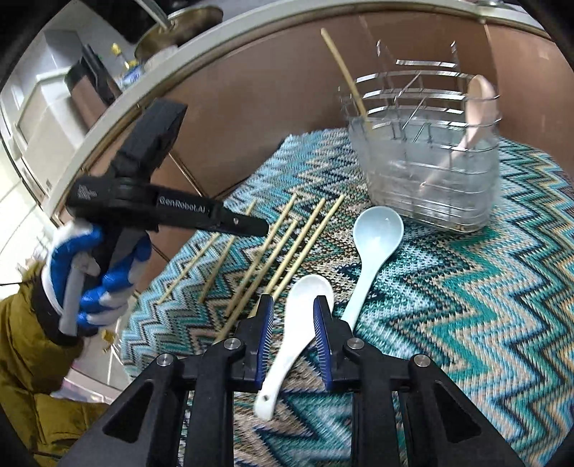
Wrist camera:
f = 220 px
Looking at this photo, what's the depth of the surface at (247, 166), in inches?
20.7

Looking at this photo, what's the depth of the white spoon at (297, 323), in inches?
7.1

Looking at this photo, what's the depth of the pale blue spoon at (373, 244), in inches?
7.7

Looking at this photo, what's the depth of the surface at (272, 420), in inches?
5.3

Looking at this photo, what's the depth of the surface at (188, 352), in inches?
8.4

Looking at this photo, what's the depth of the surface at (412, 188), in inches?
6.7

